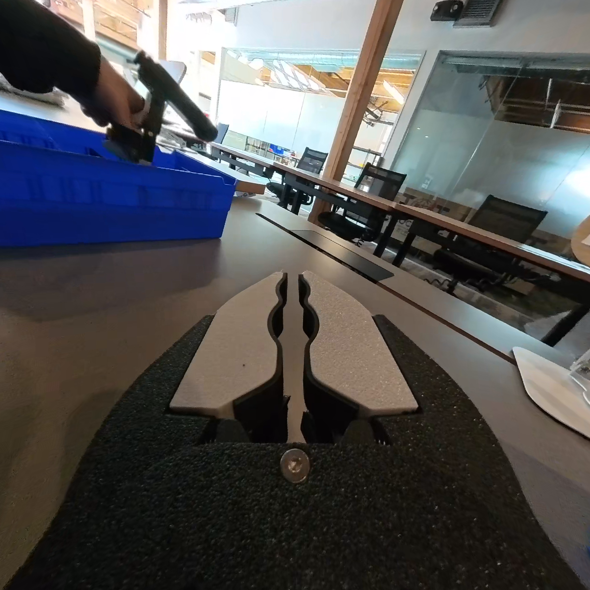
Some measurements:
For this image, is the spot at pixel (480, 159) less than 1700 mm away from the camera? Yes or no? no
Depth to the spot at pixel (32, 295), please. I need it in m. Depth: 0.209 m.
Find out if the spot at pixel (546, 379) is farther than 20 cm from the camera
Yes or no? yes
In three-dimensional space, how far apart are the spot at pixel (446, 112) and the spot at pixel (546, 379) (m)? Straight line: 4.049 m.
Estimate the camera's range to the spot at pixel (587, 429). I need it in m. Around 0.265 m.
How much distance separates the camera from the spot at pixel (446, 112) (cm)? Close to 314.9 cm.
